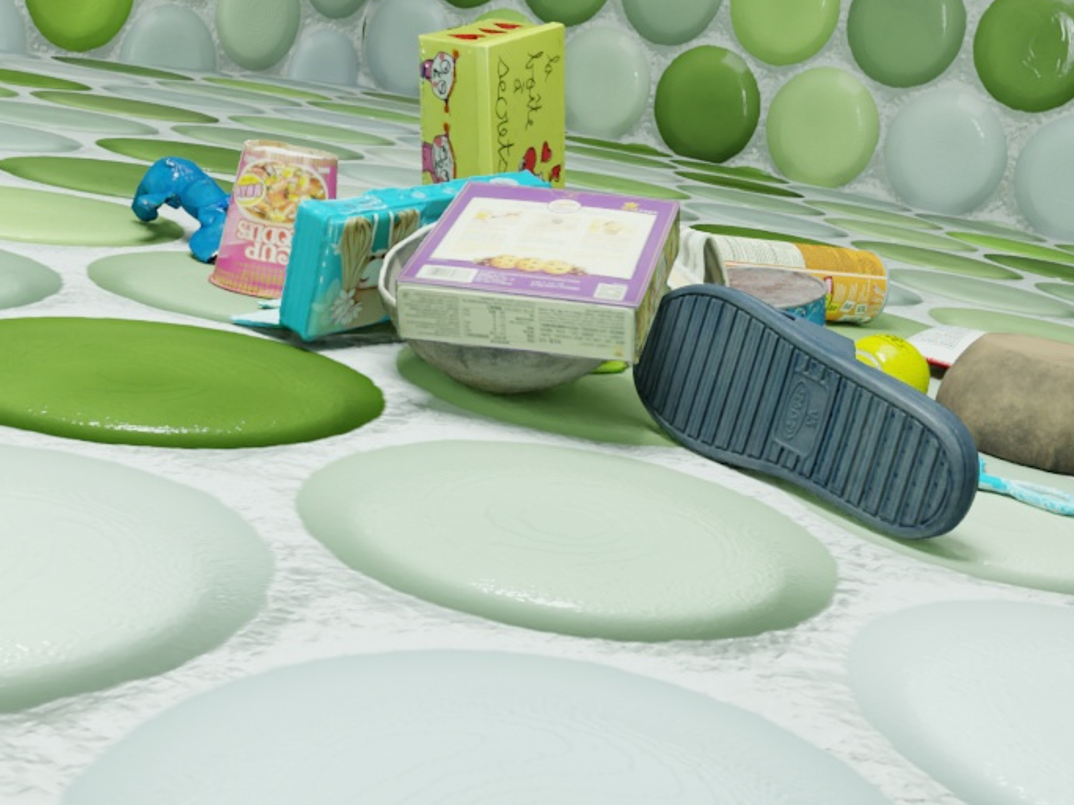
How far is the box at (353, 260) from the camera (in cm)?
103.3
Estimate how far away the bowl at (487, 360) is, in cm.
94.2
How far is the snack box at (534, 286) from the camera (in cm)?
87.8
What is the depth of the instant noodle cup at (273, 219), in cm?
110.4
